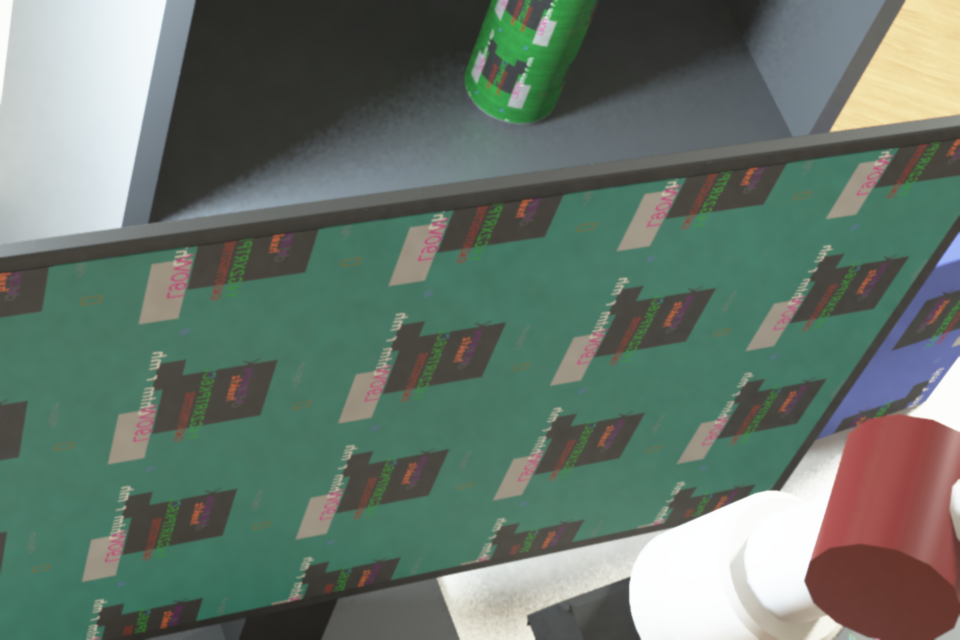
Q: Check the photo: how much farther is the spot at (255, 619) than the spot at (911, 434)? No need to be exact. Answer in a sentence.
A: Relative to the camera, the spot at (255, 619) is deeper than the spot at (911, 434) by 0.4 m.
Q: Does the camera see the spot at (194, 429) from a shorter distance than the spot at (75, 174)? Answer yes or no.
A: Yes
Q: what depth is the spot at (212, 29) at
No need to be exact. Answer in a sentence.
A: The distance between the lens and the spot at (212, 29) is 1.2 m.
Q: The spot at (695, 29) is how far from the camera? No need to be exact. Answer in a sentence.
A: From the lens, the spot at (695, 29) is about 1.3 m away.
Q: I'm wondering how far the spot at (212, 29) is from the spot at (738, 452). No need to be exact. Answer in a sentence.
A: In the real scene, the spot at (738, 452) and the spot at (212, 29) are separated by 0.4 m, point to point.
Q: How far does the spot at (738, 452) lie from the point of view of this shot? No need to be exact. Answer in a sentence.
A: From the lens, the spot at (738, 452) is about 1.2 m away.
